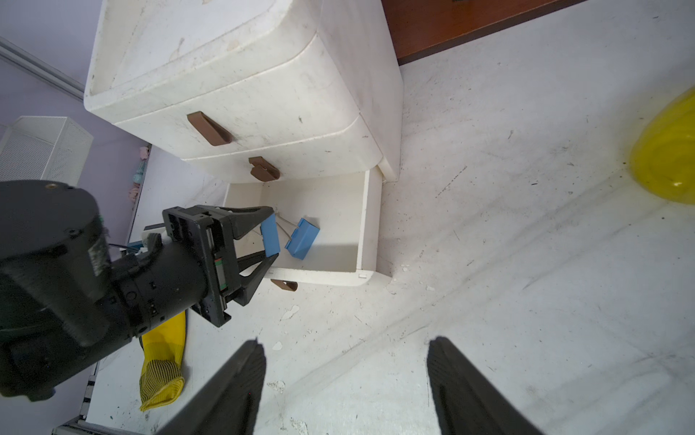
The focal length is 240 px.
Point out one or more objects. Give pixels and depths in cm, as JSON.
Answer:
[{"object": "held clip", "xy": [270, 235], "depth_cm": 29.6}]

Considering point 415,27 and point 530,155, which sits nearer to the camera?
point 530,155

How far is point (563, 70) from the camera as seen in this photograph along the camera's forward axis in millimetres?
303

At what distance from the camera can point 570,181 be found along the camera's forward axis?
26.8cm

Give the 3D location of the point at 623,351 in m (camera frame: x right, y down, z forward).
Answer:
(0.250, 0.115, 0.216)

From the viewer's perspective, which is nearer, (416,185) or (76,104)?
(416,185)

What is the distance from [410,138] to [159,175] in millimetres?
655

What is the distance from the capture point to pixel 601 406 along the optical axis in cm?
21.2

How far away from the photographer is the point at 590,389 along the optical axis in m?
0.217

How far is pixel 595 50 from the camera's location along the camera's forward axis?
0.294m

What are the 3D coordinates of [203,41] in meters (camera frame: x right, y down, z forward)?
(-0.111, -0.126, 0.192)

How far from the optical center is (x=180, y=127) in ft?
0.775

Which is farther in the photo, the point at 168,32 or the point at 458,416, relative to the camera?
the point at 168,32

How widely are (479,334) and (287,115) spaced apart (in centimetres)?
28.2

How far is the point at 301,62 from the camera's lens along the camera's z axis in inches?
6.10

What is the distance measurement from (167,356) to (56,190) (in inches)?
16.38

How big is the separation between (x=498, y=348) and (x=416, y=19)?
459mm

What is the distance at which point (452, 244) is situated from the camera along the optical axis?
30.0 cm
